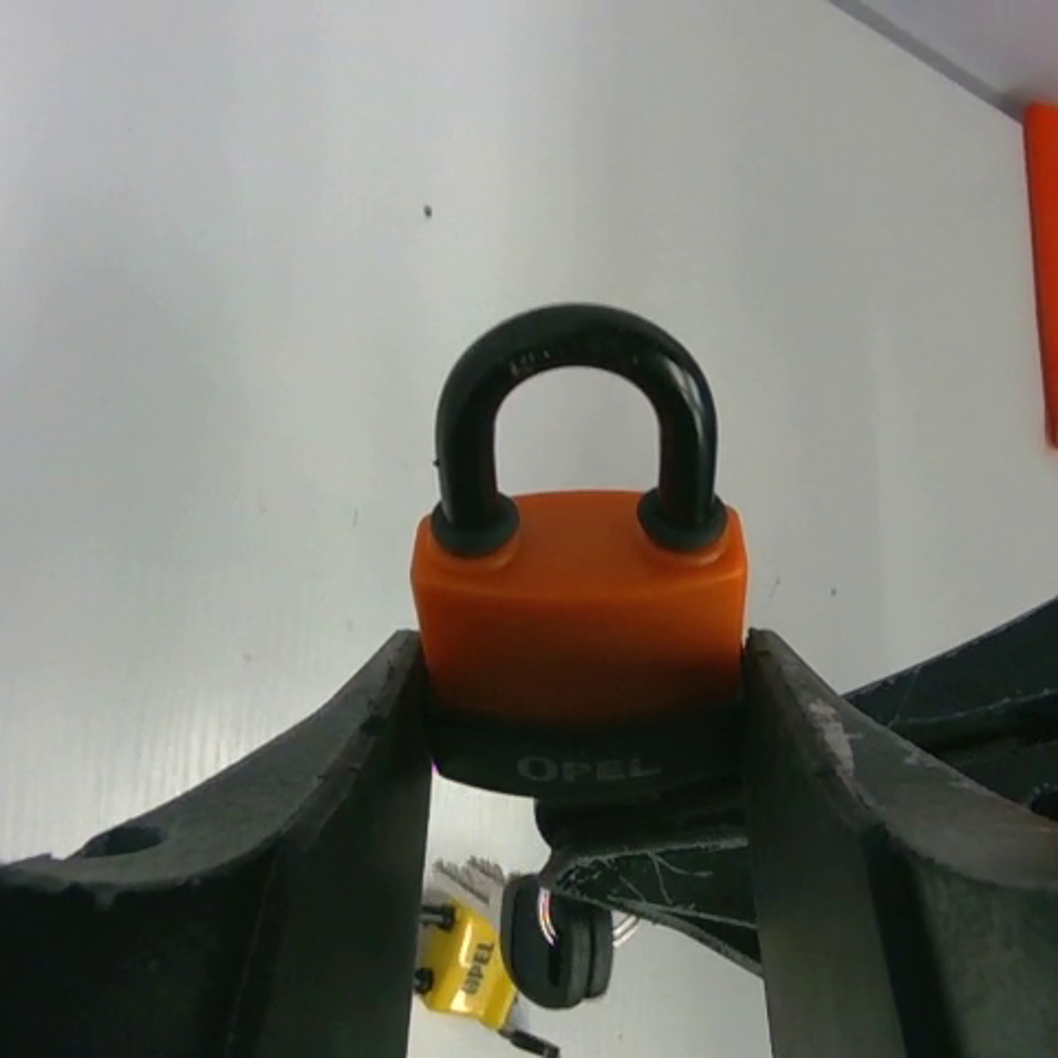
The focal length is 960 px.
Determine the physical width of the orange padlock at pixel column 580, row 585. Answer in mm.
Roughly 42 millimetres.

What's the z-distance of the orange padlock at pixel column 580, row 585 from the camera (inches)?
Roughly 4.7 inches.

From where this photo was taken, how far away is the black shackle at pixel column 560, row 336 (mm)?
Roughly 108 millimetres.

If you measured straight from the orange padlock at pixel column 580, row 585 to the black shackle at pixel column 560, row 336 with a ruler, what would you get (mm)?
Roughly 31 millimetres.

